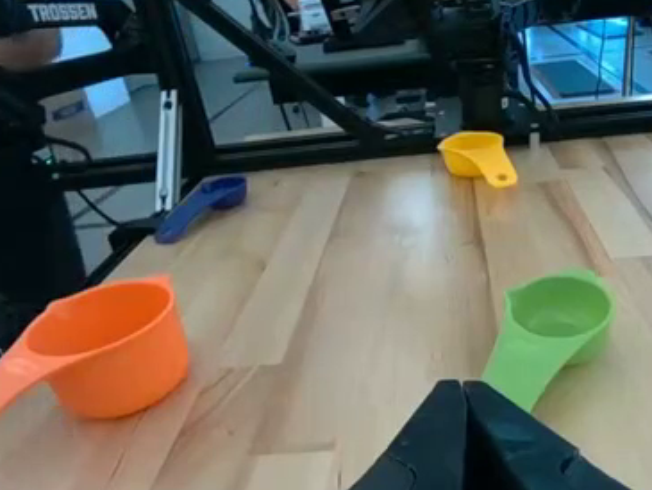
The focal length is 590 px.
[request] If the handle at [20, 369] were spun around to face directly away from the green cup at [556, 308], which side of the picture would it be facing, left or right?
A: right B: left
[reply] B
[request] With a horizontal ruler's zero at the left edge of the photo, which has the smaller reading, the orange measuring cup at [88, 333] or the green cup at [556, 308]?
A: the orange measuring cup B: the green cup
[reply] A
[request] If the robot's leftward approach in the camera view was meant to end in line with the handle, which error did it make, stopped short or overshot?
A: stopped short B: overshot
[reply] A
[request] In a horizontally flipped, selfie-style version of this photo, is the orange measuring cup at [88, 333] on the right or left?
A: left B: right
[reply] B
